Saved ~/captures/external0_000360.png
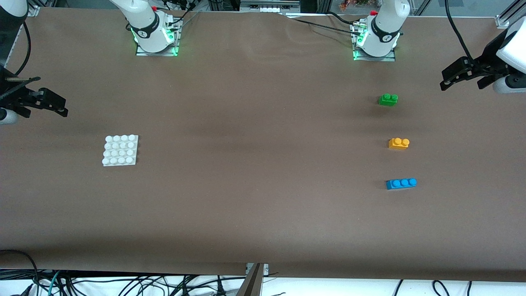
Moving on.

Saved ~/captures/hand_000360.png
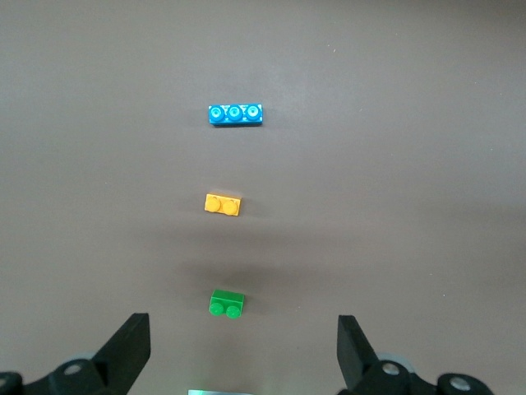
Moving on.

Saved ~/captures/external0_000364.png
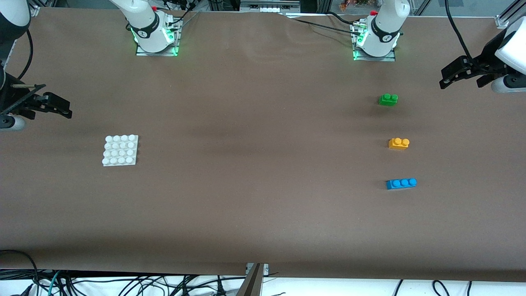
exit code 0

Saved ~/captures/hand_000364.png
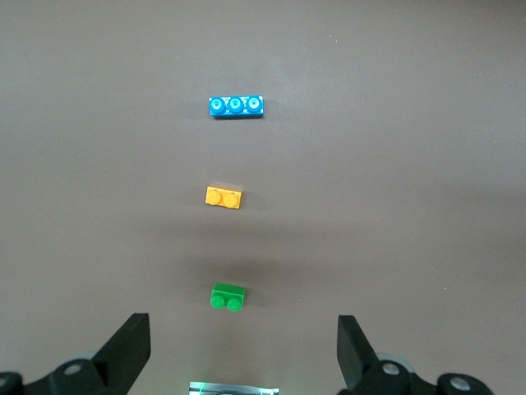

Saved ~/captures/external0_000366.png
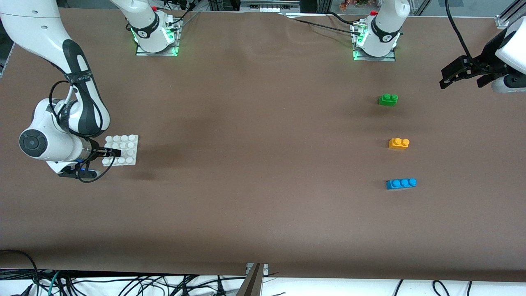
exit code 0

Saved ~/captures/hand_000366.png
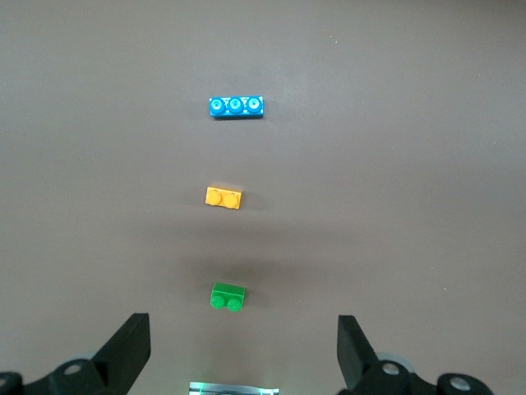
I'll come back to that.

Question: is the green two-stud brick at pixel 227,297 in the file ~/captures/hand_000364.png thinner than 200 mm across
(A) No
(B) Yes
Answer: B

